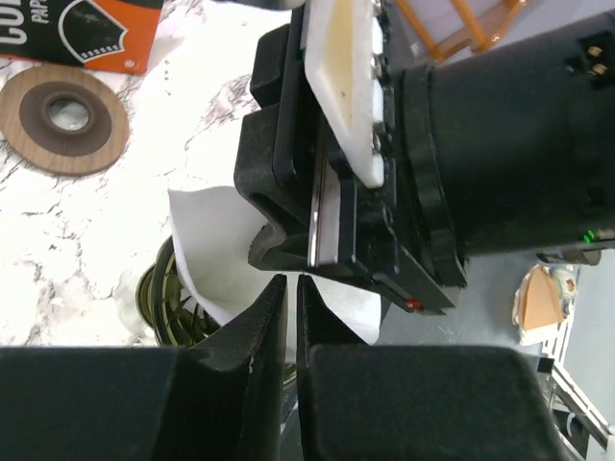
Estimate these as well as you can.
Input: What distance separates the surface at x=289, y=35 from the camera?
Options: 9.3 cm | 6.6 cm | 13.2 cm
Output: 9.3 cm
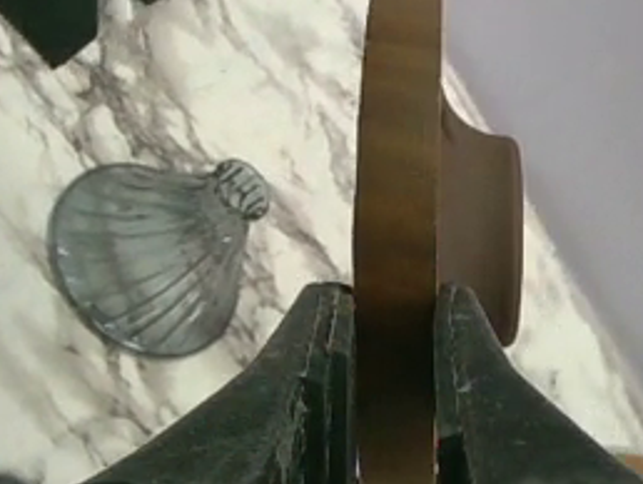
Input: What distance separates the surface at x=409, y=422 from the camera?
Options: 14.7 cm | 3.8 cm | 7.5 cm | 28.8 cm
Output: 14.7 cm
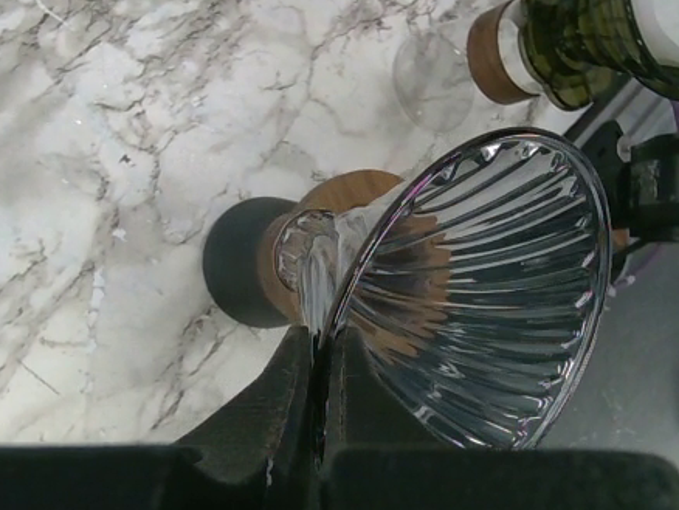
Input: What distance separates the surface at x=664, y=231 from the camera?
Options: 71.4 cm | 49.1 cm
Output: 49.1 cm
